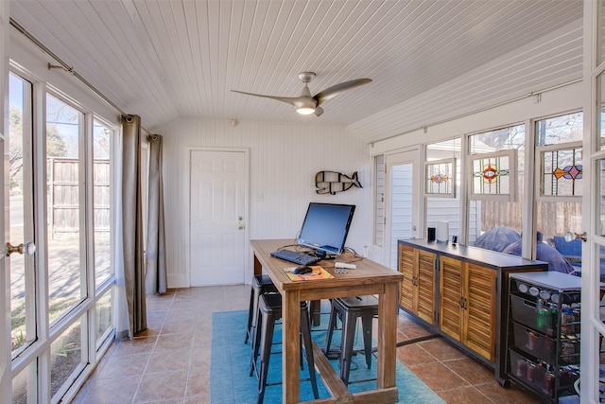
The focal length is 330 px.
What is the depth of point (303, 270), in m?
1.983
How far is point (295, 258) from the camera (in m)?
2.322
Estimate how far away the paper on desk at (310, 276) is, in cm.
193.5
